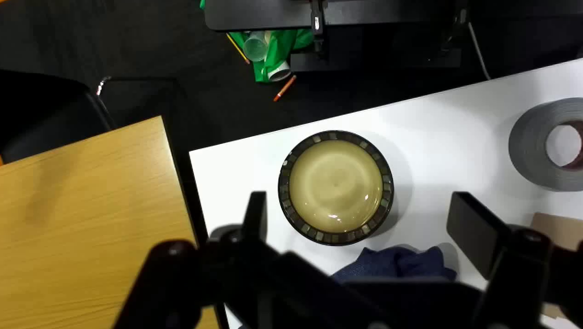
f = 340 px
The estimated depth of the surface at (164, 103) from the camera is 153.7 centimeters.
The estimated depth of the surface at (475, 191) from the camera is 60.8 centimeters.
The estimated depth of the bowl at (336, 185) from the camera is 63.4 centimeters.
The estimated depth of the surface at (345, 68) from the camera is 134.3 centimeters.
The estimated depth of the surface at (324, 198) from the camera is 63.9 centimeters.
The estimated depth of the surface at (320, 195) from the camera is 64.0 centimeters.
